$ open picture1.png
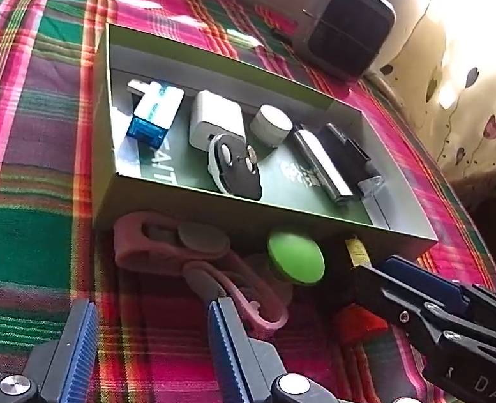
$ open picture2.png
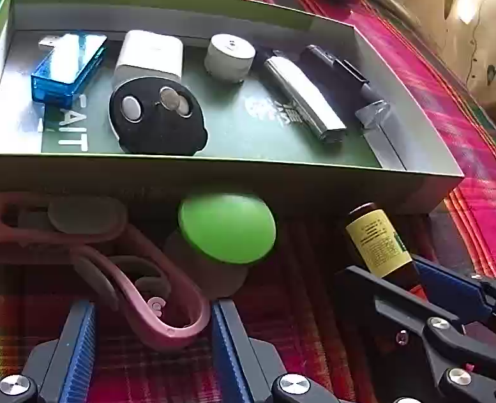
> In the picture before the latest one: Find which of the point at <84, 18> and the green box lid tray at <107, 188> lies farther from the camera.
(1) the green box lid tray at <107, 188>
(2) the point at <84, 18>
(2) the point at <84, 18>
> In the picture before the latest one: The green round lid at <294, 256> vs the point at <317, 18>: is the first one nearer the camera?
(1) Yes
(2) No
(1) Yes
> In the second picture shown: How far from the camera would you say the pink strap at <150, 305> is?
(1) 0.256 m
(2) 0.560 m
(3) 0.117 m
(3) 0.117 m
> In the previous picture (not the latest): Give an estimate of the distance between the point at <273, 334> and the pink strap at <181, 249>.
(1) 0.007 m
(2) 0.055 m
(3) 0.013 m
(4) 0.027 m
(2) 0.055 m
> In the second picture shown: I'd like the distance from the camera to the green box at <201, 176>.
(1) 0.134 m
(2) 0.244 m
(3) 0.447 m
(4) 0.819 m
(1) 0.134 m
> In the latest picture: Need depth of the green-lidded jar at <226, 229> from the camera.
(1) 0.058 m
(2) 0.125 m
(2) 0.125 m
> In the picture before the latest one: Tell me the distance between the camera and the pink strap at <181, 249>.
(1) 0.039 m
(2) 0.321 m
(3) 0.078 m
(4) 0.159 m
(4) 0.159 m
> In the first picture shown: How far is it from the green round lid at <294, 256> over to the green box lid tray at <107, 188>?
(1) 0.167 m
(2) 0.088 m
(2) 0.088 m
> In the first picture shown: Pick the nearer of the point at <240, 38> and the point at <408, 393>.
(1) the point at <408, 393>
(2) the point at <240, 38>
(1) the point at <408, 393>
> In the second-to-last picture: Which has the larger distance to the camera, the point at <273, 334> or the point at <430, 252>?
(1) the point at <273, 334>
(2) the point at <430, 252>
(2) the point at <430, 252>
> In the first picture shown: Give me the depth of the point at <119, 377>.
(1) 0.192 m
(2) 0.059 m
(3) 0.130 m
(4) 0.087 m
(3) 0.130 m
